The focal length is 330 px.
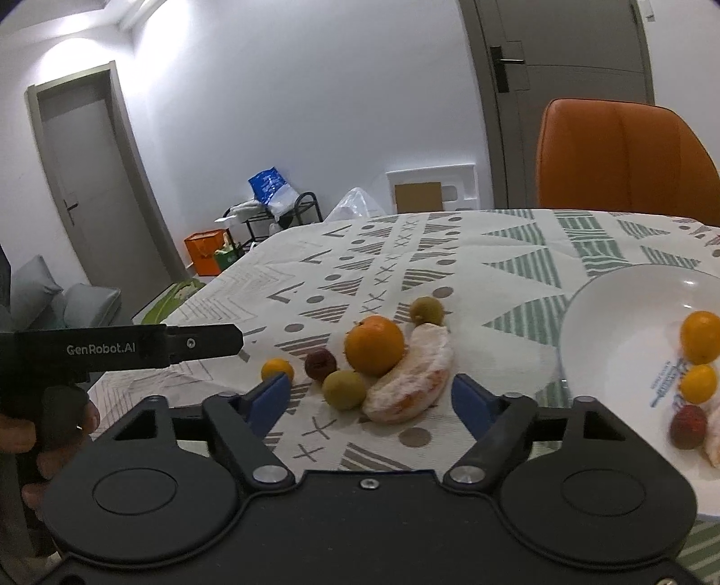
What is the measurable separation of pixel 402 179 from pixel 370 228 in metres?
1.280

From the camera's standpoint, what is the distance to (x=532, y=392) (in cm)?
18.5

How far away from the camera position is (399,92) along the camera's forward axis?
1.421 m

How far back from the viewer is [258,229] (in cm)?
209.2

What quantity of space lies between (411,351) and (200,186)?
2454 mm

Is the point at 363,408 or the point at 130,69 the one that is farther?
the point at 130,69

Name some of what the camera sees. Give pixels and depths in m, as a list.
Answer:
- peeled citrus segment [410, 378]: 0.203 m
- white plate [599, 315]: 0.191 m
- big orange [375, 345]: 0.222 m
- dark red fruit [321, 365]: 0.235 m
- patterned tablecloth [518, 252]: 0.323 m

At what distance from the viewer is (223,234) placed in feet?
6.942

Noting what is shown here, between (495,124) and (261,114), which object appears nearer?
(495,124)

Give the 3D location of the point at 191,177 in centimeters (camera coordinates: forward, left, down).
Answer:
(213.2, 132.2, -88.4)

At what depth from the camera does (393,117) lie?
150.8 cm

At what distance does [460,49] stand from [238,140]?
4.657ft

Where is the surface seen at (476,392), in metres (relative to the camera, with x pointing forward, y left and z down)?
(0.106, -0.036, 0.032)

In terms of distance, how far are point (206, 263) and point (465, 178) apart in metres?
1.949

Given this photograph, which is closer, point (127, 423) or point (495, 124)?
point (127, 423)

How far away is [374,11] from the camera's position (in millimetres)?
1194

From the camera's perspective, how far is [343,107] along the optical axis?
1.555 meters

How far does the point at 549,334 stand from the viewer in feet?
0.721
